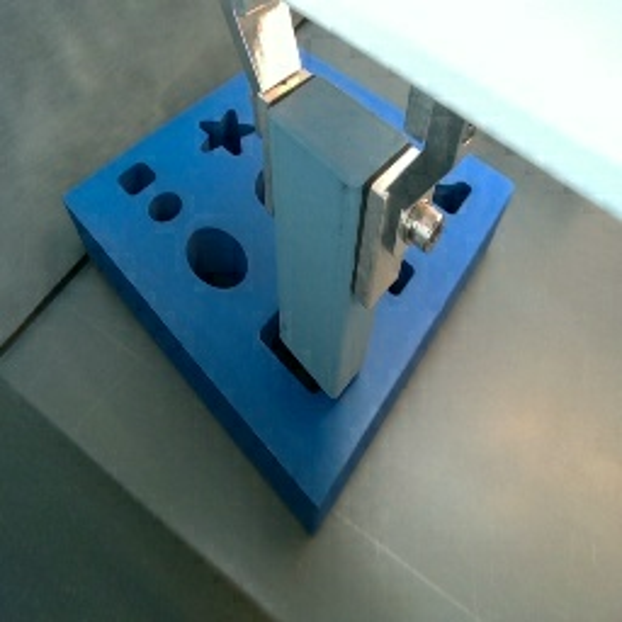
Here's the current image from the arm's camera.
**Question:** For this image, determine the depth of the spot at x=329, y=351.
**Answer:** 172 millimeters

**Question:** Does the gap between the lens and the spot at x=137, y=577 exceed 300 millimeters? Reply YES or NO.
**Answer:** NO

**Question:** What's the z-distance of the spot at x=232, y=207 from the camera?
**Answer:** 255 millimeters

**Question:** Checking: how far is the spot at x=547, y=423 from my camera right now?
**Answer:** 245 millimeters

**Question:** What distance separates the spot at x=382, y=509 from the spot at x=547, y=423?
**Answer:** 120 millimeters

